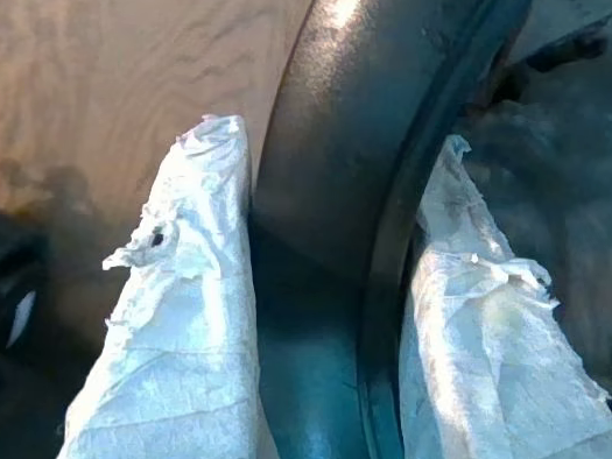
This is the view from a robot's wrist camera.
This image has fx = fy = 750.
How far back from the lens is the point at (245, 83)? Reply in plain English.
Maybe 547 mm.
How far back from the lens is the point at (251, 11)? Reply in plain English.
Maybe 528 mm.
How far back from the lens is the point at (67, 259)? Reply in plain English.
Maybe 633 mm.
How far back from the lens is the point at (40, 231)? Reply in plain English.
Maybe 632 mm.
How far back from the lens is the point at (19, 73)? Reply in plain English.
Maybe 587 mm.
